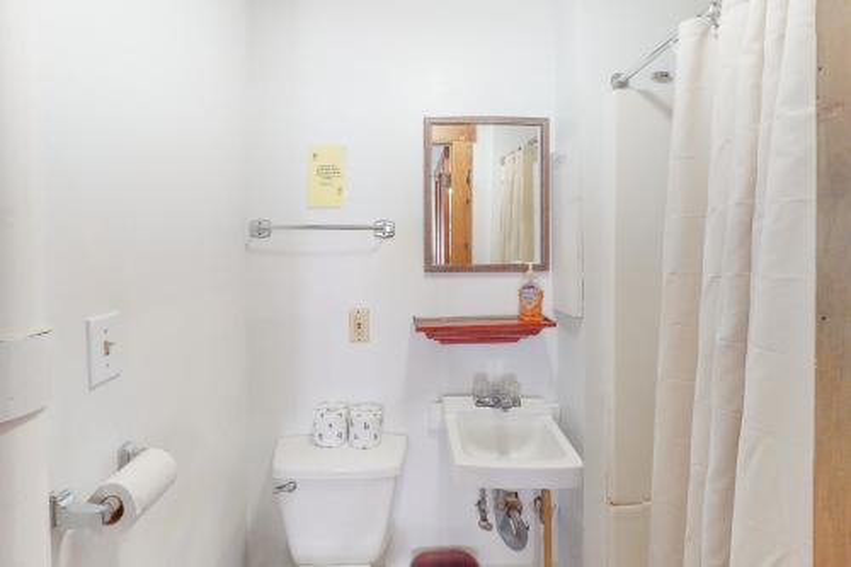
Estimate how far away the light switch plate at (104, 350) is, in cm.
88.6
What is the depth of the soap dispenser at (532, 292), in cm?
175.9
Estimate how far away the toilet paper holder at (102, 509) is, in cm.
73.1
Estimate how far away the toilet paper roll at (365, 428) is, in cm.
169.7
